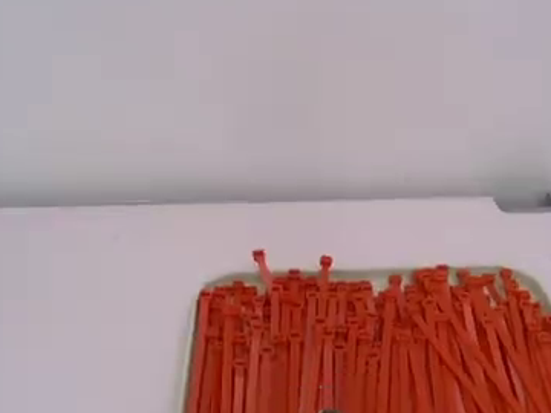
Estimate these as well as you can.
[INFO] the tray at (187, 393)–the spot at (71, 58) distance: 13 inches
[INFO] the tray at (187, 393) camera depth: 15 inches
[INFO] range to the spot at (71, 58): 21 inches
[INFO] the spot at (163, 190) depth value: 24 inches
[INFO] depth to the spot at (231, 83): 22 inches
